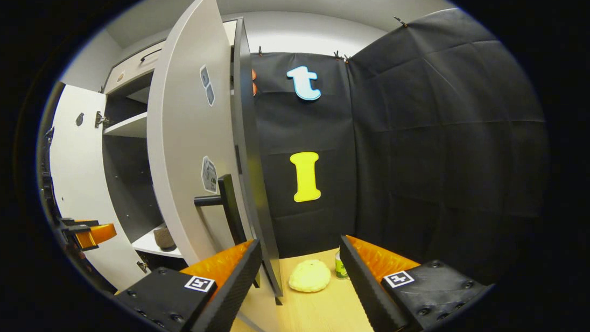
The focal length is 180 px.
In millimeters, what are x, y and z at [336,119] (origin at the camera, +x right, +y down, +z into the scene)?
(267, -339, 1044)

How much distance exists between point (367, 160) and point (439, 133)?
50.4 cm

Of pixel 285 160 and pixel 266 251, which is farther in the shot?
pixel 285 160

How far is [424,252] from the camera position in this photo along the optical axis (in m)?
0.561

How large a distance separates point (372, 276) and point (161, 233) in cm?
57.0

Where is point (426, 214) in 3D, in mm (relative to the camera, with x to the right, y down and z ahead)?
(597, 256, 591)

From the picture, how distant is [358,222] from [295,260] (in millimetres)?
541

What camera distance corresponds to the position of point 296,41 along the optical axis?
989 mm

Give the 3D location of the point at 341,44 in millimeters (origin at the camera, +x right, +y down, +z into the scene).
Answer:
(384, -1143, 1058)

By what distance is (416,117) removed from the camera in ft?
1.966

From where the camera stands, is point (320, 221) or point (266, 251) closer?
point (266, 251)

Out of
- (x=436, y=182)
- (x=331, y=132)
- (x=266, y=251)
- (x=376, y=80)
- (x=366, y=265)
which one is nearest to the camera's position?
(x=366, y=265)

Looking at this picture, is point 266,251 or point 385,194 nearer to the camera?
point 266,251

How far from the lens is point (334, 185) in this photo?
41.91 inches

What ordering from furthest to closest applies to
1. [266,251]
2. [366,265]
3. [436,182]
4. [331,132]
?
1. [331,132]
2. [436,182]
3. [266,251]
4. [366,265]

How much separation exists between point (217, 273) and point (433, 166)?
791 mm

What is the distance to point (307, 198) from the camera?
3.384 feet

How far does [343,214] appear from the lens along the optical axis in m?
1.092

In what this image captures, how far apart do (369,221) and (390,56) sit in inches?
43.97

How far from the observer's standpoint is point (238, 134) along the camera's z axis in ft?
1.108

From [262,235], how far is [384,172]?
0.759 metres

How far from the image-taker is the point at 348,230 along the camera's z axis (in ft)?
3.645

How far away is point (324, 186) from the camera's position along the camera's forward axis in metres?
1.051
